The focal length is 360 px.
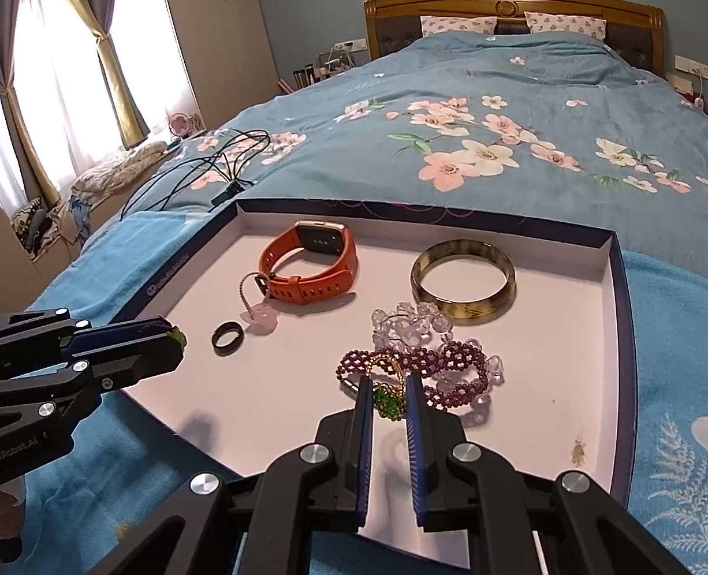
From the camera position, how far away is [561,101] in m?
0.747

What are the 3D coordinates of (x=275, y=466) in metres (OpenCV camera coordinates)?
(-0.019, 0.041, 0.074)

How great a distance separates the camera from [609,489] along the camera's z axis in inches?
3.46

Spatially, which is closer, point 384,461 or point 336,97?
point 384,461

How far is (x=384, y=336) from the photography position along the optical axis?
0.570 feet

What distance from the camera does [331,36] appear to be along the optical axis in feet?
6.890

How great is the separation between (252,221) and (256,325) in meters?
0.123

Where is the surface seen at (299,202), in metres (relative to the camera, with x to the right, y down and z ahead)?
(-0.043, -0.066, 0.272)

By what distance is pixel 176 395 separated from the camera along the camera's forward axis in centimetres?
18.9

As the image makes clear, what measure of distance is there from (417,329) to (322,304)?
0.072 meters

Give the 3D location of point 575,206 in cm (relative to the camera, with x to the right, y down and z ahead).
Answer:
(25.4, -9.6, 34.6)

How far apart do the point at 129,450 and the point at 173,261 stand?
147 mm

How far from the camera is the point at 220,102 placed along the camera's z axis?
219.6 cm

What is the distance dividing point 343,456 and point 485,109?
2.493 feet

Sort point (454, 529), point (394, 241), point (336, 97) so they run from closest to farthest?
point (454, 529)
point (394, 241)
point (336, 97)

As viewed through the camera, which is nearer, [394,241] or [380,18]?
[394,241]

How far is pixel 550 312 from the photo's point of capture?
174 millimetres

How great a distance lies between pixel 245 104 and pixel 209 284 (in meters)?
2.637

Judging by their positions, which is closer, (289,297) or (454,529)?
(454,529)

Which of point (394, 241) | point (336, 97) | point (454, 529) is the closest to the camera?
point (454, 529)

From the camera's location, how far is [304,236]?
253mm

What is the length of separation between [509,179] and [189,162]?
85.1 centimetres

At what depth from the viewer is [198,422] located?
172mm
